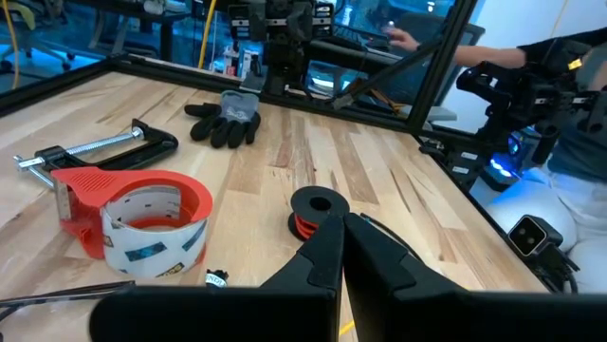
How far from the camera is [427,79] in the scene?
0.727m

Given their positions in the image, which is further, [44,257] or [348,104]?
[348,104]

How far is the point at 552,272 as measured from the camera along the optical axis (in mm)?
388

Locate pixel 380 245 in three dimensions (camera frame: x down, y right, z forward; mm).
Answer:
(18, 19, 77)

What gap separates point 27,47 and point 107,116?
3.219 meters

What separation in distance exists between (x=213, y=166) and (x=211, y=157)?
28 millimetres

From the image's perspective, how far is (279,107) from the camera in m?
0.729

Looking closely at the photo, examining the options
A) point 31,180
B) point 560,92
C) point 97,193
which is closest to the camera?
point 97,193

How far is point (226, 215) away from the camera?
1.159ft

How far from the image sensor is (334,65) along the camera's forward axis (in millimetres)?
1087

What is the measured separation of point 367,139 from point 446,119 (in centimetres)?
61.7

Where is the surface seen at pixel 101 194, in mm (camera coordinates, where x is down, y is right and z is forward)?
(17, -169, 251)

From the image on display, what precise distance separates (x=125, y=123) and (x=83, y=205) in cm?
28.7

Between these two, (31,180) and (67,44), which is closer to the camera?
(31,180)

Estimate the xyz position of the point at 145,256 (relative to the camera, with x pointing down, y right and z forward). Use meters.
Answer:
(0.065, -0.127, 0.241)

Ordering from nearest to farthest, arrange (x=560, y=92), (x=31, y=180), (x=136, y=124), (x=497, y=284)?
(x=31, y=180)
(x=497, y=284)
(x=136, y=124)
(x=560, y=92)

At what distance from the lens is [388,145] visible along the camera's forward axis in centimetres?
67.5

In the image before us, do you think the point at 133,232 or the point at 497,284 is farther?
the point at 497,284

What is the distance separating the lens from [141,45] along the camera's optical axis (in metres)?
2.565

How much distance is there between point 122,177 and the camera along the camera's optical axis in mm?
276

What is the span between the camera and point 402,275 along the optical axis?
63mm

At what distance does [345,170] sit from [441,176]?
0.211 metres

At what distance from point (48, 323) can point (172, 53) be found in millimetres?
2278
